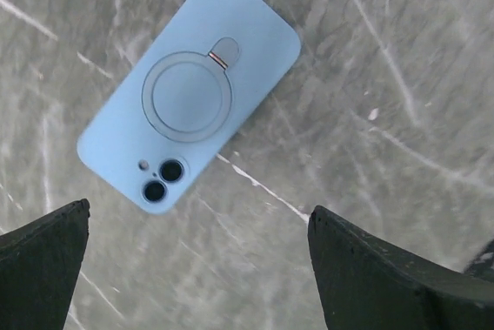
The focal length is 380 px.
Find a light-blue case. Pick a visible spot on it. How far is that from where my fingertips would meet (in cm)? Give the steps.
Where the fingertips would meet: at (197, 212), depth ≈ 14.9 cm
Light-blue case: at (220, 57), depth ≈ 23.2 cm
Forward = object depth - fingertip depth = 23.2 - 14.9 = 8.3 cm
Right of the fingertips ≈ 1.1 cm
Down from the fingertips ≈ -8.6 cm
Distance = √(forward² + right² + down²) = √(8.3² + 1.1² + (-8.6)²) = 12.0 cm
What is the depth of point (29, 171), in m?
0.255
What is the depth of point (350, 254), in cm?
10.4
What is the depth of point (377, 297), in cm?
8.7
